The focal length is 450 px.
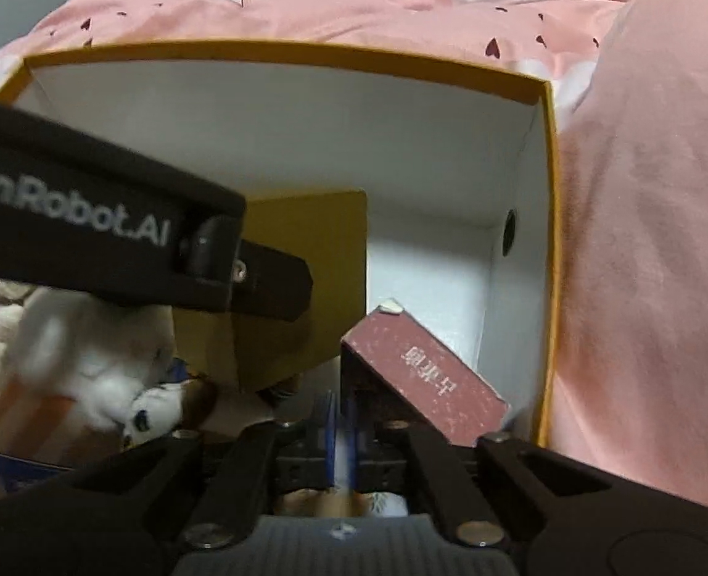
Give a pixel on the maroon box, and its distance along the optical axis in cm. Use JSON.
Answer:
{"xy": [424, 379], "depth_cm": 12.5}

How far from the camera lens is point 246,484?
0.228ft

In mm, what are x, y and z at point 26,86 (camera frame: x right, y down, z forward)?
(-205, -127, 215)

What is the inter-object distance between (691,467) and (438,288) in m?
0.174

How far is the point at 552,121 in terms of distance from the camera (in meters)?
0.154

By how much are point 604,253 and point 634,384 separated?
0.131ft

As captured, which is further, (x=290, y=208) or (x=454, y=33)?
(x=454, y=33)

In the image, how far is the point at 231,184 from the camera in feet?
0.936

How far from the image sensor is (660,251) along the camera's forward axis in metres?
0.102

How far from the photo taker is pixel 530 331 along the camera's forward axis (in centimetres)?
14.0

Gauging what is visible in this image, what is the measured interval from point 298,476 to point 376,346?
51 millimetres

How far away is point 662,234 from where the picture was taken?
103 millimetres

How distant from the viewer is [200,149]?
0.843ft

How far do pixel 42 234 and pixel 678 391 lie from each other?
0.127 m

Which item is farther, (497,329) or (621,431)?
(497,329)

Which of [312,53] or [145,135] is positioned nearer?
[312,53]

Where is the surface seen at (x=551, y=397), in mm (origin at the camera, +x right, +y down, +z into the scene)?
(52, 29, 111)

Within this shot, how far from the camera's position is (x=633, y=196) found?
0.115m
